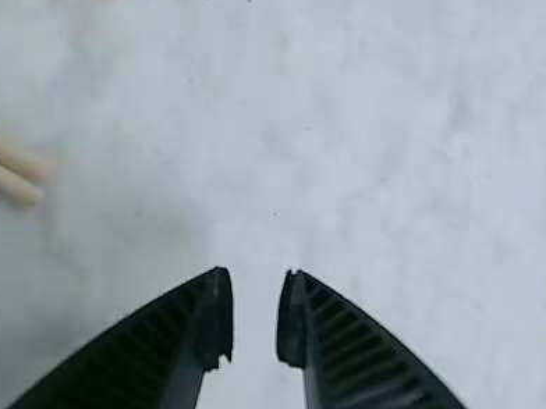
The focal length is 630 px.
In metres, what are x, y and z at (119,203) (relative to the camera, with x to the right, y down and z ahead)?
(-0.035, 0.000, 0.141)

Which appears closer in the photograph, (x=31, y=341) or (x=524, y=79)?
(x=31, y=341)

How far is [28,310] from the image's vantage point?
131 millimetres

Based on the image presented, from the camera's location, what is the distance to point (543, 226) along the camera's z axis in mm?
182

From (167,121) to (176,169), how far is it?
0.038 ft

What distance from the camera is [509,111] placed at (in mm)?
184

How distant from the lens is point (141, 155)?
14.4cm

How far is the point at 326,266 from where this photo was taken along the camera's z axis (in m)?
0.156

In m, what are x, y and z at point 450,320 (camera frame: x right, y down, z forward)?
(0.046, 0.030, 0.166)

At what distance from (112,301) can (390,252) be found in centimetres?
7.1

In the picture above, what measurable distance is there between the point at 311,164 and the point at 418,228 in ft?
0.112

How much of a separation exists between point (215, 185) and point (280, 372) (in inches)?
1.83

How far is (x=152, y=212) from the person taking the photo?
0.143 metres

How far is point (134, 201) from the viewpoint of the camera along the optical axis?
14.2 centimetres

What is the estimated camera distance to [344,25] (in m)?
0.170

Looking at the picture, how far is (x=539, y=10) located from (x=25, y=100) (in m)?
0.153

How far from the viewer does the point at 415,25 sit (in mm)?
178

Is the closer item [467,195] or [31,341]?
[31,341]

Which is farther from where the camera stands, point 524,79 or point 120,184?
point 524,79

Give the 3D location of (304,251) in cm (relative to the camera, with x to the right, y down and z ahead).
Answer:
(0.8, 1.1, 15.5)
